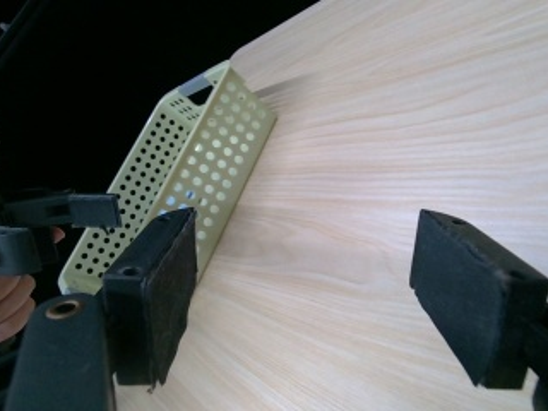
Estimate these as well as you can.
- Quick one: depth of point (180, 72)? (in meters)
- 1.120 m
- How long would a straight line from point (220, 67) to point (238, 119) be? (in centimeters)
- 6.3 cm
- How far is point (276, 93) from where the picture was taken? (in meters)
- 0.468 m
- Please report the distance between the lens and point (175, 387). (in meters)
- 0.325 m
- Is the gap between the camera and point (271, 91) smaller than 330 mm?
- no
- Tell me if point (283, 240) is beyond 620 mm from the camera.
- no
